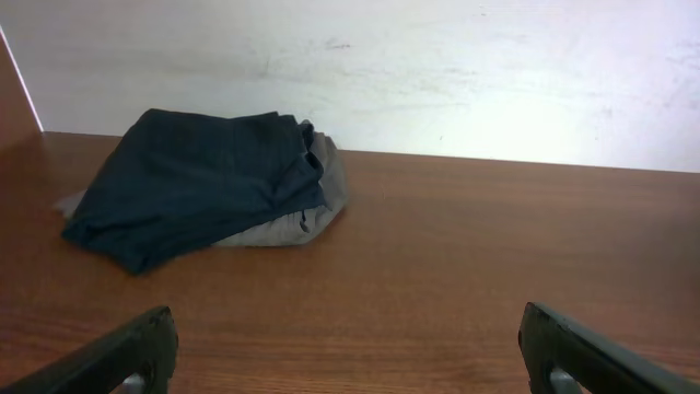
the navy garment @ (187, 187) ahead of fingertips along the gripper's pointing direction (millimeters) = 274
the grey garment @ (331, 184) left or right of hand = left
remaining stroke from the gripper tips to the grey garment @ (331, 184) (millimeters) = 367
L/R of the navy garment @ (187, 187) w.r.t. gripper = left
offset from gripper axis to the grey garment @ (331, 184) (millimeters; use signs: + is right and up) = (-26, -122)
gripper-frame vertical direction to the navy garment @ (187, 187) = down
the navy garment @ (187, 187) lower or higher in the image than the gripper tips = higher
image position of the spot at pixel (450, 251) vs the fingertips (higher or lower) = higher
